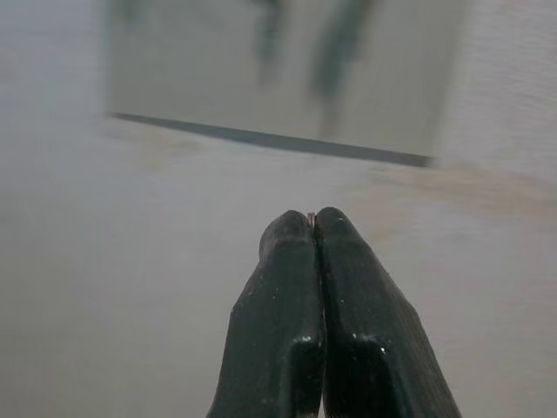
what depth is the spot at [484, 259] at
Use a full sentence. Measured from the camera, the spot at [484, 259] is 0.284 m away.
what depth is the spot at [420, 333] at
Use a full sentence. Measured from the camera, the spot at [420, 333] is 0.062 m away.
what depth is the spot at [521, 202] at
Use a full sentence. Measured from the camera, the spot at [521, 202] is 0.259 m away.
